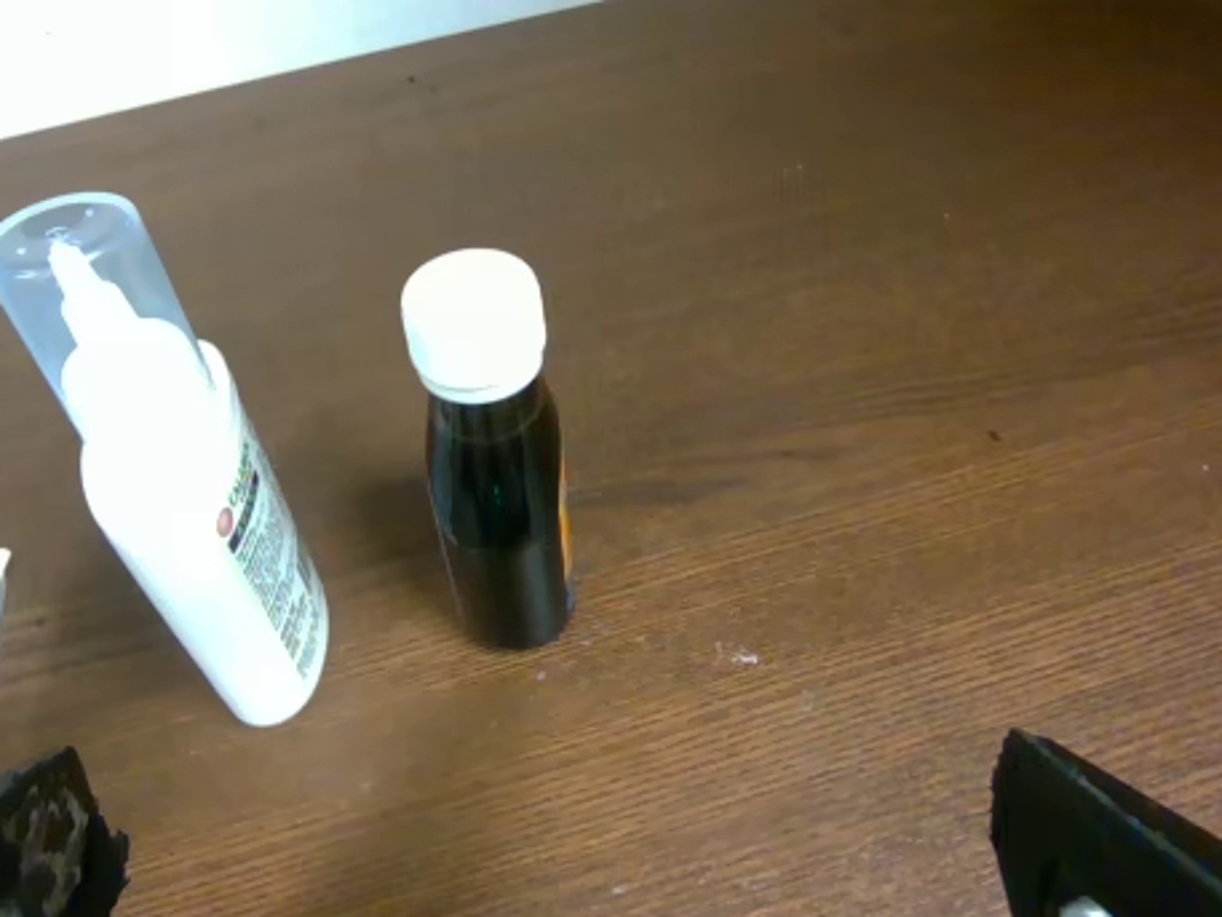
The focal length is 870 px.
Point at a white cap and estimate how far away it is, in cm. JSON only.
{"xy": [471, 292], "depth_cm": 18.4}
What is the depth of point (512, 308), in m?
0.18
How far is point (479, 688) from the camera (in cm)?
24.5
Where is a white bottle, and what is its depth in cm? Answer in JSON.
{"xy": [180, 485], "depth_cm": 18.0}
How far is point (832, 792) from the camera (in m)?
0.21
